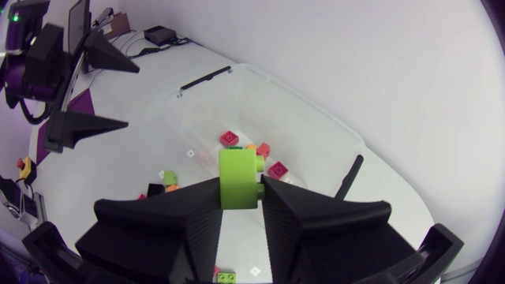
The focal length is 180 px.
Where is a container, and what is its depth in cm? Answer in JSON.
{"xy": [316, 118], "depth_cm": 28.3}
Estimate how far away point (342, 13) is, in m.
0.320
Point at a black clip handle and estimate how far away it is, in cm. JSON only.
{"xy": [348, 177], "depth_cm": 19.2}
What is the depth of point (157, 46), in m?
0.786
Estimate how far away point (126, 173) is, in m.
0.355
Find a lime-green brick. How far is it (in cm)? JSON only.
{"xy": [235, 167], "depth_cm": 9.2}
